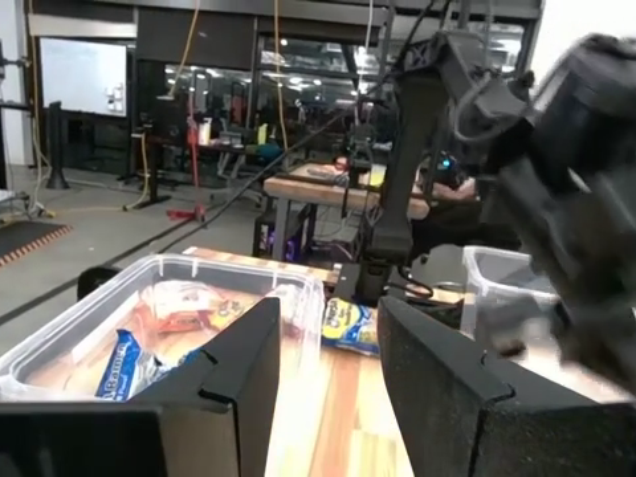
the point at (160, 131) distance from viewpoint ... 4.824 meters
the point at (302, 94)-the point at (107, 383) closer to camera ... the point at (107, 383)
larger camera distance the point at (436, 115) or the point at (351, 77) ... the point at (351, 77)
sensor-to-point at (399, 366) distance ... 0.090 meters
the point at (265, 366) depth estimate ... 0.078 meters
